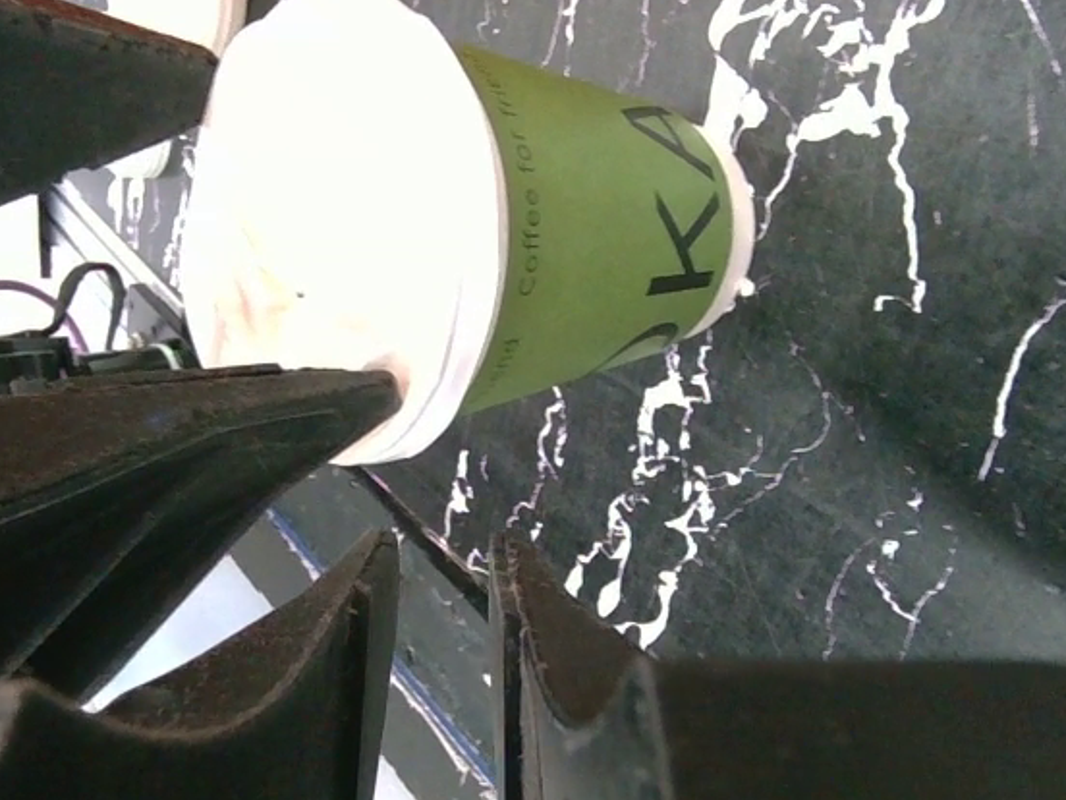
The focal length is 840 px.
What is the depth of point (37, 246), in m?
0.71
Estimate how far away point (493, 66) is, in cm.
15.3
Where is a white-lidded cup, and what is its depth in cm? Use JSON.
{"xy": [470, 225], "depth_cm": 13.5}
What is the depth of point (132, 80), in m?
0.16
